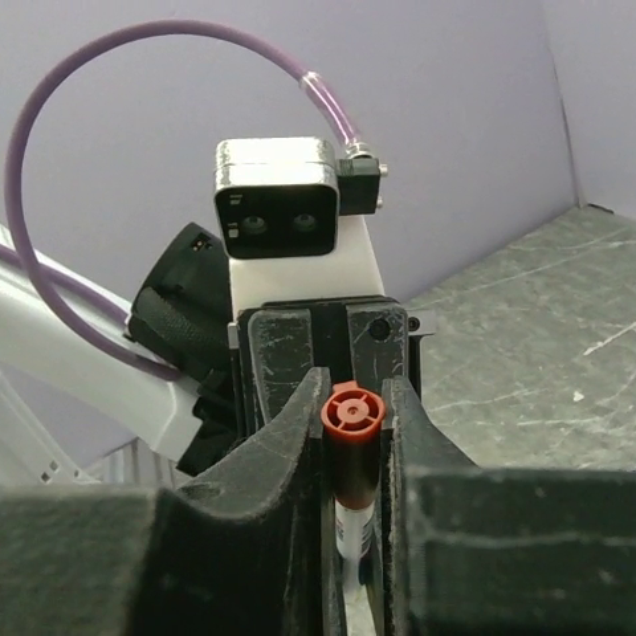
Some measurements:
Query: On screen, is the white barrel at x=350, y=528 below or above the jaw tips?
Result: Below
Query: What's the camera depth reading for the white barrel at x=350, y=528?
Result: Approximately 16 centimetres
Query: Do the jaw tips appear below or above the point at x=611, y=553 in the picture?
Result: Above
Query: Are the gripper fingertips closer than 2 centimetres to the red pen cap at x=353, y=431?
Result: No
